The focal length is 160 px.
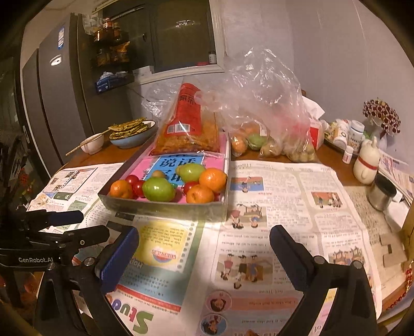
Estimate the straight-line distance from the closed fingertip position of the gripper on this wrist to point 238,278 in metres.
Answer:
0.087

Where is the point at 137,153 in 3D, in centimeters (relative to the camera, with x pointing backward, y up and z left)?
(-37.2, 6.8, 17.0)

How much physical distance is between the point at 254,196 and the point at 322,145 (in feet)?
1.176

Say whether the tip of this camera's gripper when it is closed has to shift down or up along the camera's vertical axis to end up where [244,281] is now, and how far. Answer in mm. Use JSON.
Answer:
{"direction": "down", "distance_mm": 78}

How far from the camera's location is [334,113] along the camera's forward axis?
0.687 metres

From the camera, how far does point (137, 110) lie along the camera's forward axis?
4.297 feet

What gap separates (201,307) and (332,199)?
0.918ft

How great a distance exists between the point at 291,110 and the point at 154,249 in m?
0.340

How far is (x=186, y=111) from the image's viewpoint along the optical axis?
37.2 centimetres

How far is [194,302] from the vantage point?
0.441 ft

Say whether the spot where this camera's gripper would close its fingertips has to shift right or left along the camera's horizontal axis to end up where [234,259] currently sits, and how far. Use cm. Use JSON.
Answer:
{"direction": "right", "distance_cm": 3.5}

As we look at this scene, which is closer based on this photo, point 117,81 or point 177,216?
point 177,216

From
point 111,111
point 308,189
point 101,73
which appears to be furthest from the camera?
point 111,111

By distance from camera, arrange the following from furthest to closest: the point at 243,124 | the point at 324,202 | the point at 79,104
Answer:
the point at 79,104
the point at 243,124
the point at 324,202

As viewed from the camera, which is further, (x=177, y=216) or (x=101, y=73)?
(x=101, y=73)

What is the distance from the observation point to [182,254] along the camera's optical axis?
187 mm

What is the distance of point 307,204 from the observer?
228mm

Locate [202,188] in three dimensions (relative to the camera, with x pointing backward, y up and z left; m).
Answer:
(-0.215, -0.011, 0.005)

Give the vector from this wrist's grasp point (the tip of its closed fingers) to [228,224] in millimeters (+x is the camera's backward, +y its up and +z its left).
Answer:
(-91, -26, -33)

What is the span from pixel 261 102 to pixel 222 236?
26.3cm

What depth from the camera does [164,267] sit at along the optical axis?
0.172 metres

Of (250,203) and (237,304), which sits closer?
(237,304)

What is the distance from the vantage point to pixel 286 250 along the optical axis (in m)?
0.080

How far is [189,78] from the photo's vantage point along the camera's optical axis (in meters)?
0.389

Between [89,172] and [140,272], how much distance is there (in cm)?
38.9

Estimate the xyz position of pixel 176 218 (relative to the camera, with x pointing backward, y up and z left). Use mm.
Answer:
(-232, -57, 44)

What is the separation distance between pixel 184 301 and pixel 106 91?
3.951ft
